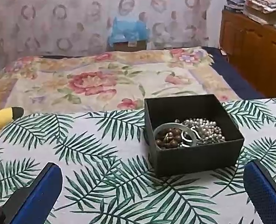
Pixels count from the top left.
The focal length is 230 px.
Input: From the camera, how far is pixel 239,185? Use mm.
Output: Around 294 mm.
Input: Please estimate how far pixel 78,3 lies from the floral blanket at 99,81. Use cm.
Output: About 111.7 cm.
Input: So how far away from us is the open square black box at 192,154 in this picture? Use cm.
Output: 29.5 cm.
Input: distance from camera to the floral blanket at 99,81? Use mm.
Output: It's roughly 1212 mm from the lens.
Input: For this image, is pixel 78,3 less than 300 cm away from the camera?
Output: yes
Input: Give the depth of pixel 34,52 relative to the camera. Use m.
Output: 2.042 m.
